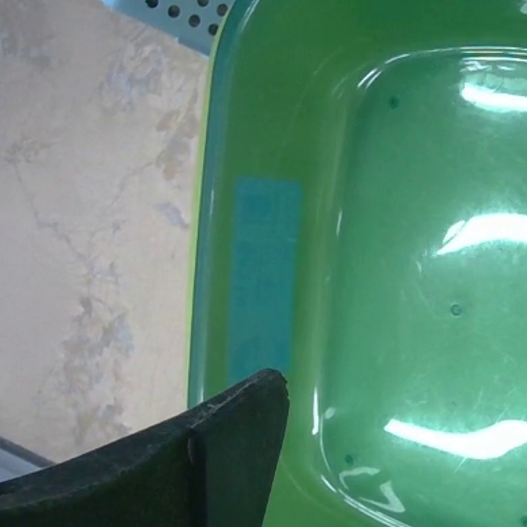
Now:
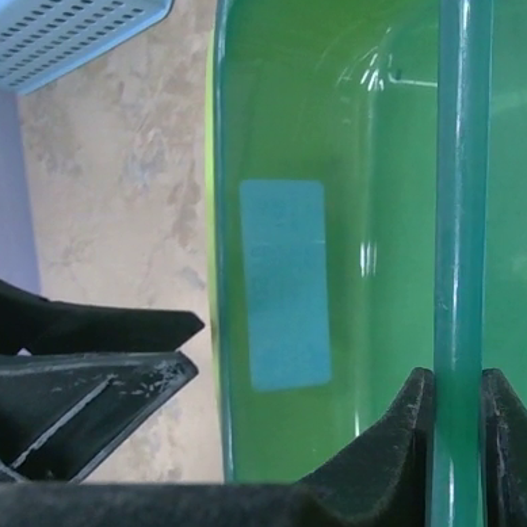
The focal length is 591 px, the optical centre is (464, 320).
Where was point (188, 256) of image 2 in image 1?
[172, 191]
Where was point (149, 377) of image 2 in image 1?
moved
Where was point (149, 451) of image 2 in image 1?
[87, 381]
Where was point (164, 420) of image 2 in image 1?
[111, 353]
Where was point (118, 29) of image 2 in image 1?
out of view
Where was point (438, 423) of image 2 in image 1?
moved
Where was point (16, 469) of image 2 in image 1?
moved
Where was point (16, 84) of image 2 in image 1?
out of view
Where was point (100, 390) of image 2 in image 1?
moved
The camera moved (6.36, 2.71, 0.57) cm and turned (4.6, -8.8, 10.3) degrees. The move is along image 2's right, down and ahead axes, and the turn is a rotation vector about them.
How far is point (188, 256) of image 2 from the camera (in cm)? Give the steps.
Same point in image 1: (172, 191)
Lens distortion: small
With the camera's turn undone = (172, 191) rotated by (-4.6, 8.8, -10.3) degrees = (267, 288)
Shift in x = 267 - 188 = 79 px
Pixels from centre = 267 - 464 = -197 px
Depth = (focal length * move right - pixels from centre * move ahead) / shift = (591 * 6.36 - (-197) * 0.57) / 79 = (3758.76 - (-112.29)) / 79 = 3871.05 / 79 = 49.0 cm
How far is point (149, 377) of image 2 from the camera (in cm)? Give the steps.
Same point in image 1: it moved, so can't triangulate
Depth by eye ≈ 26.6 cm
